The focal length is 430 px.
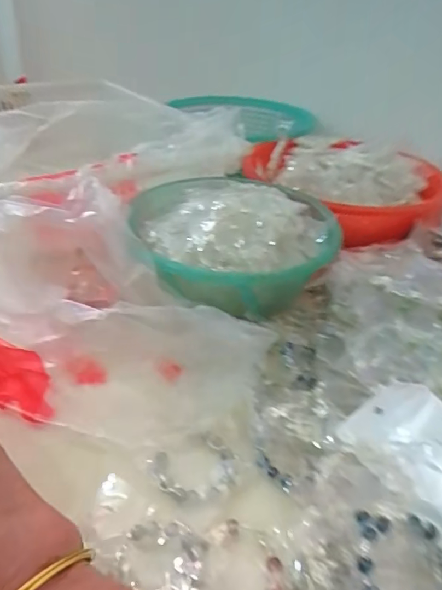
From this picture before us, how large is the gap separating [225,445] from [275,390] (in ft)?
0.244

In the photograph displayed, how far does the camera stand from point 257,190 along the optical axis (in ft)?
1.583

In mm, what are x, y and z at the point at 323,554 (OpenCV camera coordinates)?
(65, 165, 275)

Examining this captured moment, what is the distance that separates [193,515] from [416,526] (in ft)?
0.479

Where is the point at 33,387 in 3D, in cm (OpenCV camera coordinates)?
(-16.8, 8.3, 38.8)

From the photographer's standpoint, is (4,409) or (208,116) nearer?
(4,409)

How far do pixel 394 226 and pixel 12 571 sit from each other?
533mm

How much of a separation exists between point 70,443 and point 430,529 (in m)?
0.265

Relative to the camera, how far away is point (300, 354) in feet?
1.455

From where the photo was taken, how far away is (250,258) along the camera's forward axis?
411mm

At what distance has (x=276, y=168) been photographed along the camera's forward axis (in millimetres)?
700

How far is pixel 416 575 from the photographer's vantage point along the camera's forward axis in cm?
27.0

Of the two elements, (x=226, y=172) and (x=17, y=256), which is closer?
(x=17, y=256)

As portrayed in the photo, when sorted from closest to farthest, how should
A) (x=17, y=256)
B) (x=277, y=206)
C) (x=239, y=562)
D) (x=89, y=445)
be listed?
(x=239, y=562), (x=89, y=445), (x=17, y=256), (x=277, y=206)

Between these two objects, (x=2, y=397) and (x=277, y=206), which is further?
(x=277, y=206)

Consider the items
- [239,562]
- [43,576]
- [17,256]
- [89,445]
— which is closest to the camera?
[43,576]

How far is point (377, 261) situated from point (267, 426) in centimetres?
26.0

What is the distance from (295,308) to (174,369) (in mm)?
165

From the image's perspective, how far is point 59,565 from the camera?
0.747ft

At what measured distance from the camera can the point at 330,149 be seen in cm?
68.8

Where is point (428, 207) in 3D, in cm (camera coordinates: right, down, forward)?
(27.0, -11.5, 56.6)

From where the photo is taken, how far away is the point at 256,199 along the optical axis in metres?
0.460

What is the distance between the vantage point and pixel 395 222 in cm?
56.3
